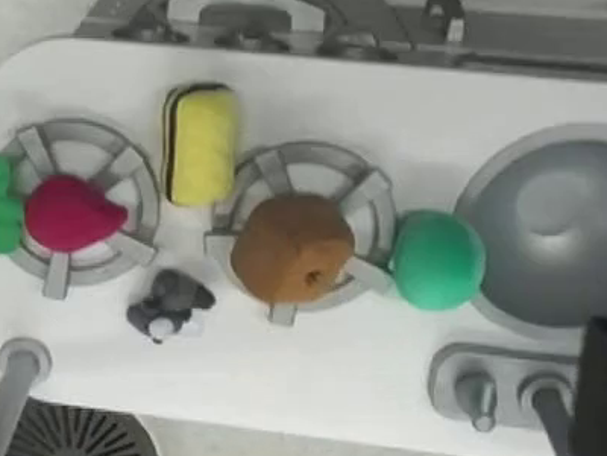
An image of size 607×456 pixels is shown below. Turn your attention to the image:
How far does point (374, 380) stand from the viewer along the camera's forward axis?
0.90 m

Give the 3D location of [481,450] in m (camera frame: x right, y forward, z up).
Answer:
(0.136, 0.920, -0.176)

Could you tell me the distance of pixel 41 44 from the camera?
2.592 ft

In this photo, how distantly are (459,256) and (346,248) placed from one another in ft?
0.26

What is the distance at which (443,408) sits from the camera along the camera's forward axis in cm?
89.8

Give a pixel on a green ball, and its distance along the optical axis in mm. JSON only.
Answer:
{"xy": [440, 262], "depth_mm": 808}

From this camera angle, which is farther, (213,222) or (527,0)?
(527,0)

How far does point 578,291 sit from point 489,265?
7.2 centimetres

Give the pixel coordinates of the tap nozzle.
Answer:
(557, 426)

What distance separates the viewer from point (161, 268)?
2.795 feet

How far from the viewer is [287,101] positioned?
822mm

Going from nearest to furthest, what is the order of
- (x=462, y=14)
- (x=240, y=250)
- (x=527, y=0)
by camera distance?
(x=240, y=250)
(x=462, y=14)
(x=527, y=0)

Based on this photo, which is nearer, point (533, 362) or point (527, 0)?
point (533, 362)

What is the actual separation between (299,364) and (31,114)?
11.40 inches

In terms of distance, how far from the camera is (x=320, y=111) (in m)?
0.83

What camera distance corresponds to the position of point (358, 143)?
83.5 cm

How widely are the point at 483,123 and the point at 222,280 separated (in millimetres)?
221

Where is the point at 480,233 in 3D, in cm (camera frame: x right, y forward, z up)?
(12.6, 86.7, -0.4)

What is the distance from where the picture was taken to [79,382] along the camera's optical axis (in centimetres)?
90.0
